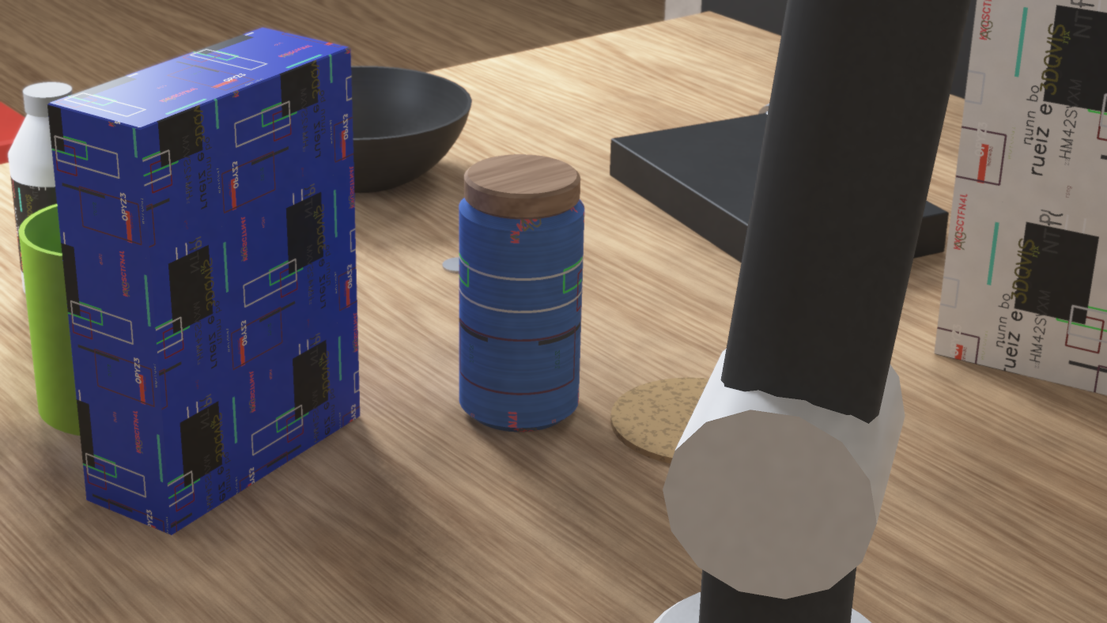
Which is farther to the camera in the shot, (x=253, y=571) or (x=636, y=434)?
(x=636, y=434)

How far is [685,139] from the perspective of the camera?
1430 mm

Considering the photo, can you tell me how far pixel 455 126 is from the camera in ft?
4.514

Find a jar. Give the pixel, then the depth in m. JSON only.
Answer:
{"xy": [520, 292], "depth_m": 1.028}

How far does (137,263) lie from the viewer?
0.904m

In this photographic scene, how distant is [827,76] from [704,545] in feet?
0.659

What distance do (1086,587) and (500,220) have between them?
14.15 inches

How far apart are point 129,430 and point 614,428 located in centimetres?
27.8

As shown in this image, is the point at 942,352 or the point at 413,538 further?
the point at 942,352

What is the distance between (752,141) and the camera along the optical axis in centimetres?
142.9

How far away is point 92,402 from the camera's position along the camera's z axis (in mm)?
961

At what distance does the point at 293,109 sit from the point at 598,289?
345 millimetres

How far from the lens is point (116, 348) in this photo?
3.069ft

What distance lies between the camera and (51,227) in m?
1.074

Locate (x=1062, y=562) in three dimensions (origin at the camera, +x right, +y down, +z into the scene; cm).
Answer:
(26.1, 12.9, 96.1)

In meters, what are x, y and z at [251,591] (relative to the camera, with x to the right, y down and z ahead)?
(-0.149, 0.138, 0.921)

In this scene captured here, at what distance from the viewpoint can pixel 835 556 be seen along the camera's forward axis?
0.745 m

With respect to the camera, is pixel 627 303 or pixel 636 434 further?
pixel 627 303
